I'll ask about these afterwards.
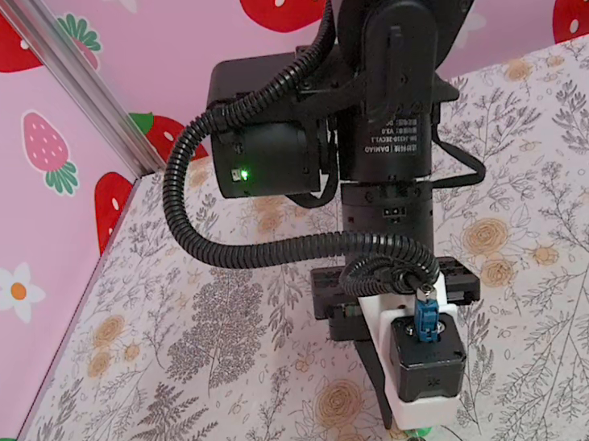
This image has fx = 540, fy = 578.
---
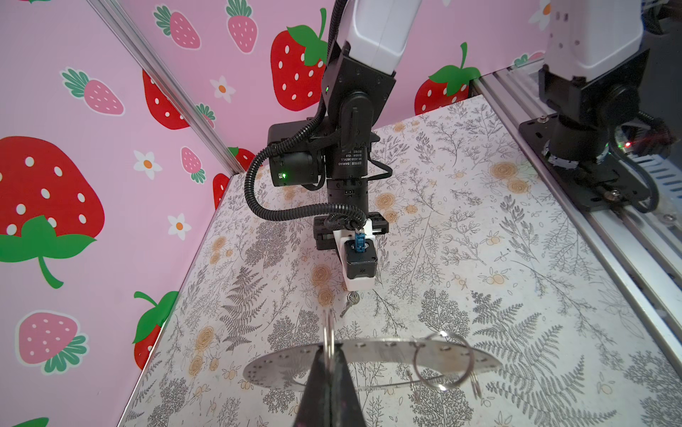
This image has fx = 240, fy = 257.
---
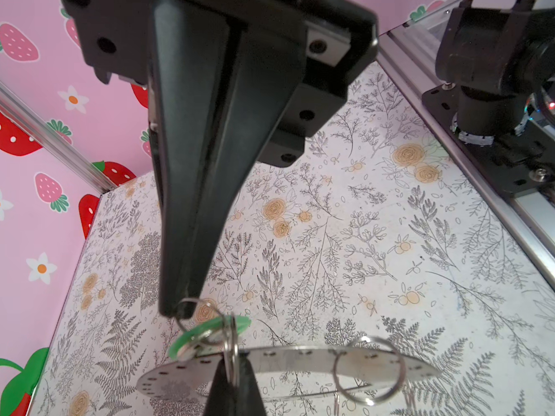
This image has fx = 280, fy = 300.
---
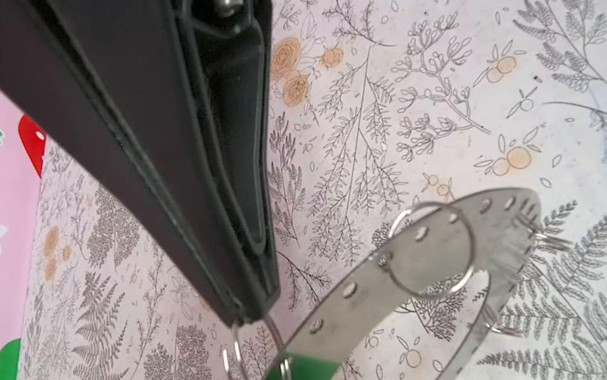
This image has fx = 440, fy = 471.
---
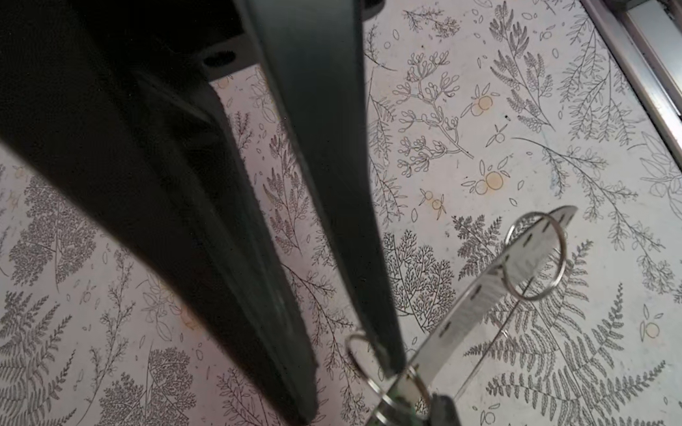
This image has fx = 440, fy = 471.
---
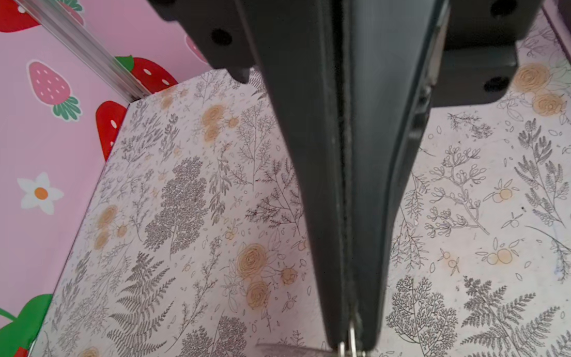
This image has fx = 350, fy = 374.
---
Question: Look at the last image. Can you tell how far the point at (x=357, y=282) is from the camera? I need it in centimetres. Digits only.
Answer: 6.7

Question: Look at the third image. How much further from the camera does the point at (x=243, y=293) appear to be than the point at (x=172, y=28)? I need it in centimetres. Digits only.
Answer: 32.3

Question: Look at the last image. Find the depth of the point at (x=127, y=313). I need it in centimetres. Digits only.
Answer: 45.6

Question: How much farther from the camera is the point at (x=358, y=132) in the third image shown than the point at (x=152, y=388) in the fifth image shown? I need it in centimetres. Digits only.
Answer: 11.2

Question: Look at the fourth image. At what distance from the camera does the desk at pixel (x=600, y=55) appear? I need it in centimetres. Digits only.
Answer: 25.4

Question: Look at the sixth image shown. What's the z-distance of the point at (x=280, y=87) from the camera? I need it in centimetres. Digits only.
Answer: 7.2

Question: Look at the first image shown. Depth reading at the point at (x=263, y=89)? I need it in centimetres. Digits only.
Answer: 28.9

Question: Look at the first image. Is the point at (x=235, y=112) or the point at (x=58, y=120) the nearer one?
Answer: point at (x=235, y=112)

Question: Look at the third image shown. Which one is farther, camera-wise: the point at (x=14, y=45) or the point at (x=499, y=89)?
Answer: point at (x=14, y=45)

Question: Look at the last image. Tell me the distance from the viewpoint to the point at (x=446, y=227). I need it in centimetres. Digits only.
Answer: 30.4

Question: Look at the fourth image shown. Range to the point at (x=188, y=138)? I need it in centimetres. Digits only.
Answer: 7.9

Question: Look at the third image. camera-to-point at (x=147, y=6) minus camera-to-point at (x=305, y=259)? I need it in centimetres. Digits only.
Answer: -31.6

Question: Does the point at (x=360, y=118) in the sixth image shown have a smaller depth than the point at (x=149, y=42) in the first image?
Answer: yep

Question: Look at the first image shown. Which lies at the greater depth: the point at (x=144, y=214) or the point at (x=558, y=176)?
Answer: point at (x=144, y=214)

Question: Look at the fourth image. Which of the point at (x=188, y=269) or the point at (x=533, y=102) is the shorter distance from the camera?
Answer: point at (x=188, y=269)

